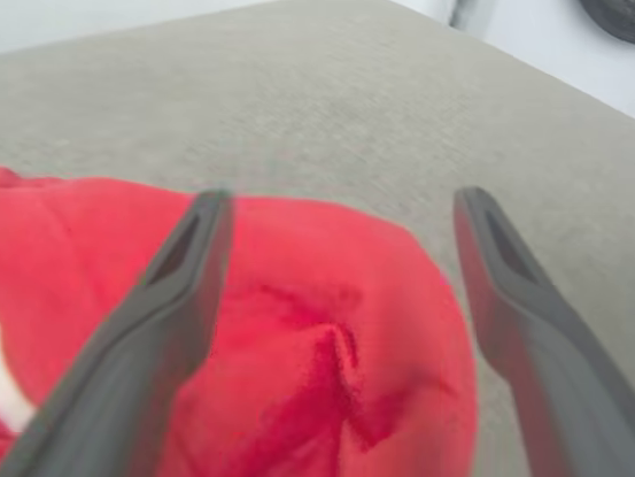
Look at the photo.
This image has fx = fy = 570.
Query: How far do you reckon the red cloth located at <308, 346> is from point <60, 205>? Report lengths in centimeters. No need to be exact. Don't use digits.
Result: ten centimetres
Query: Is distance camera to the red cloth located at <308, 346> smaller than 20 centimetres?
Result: yes
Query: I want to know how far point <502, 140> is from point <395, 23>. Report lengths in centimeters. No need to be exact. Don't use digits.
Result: nineteen centimetres
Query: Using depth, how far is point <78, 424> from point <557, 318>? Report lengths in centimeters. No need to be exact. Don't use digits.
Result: six centimetres
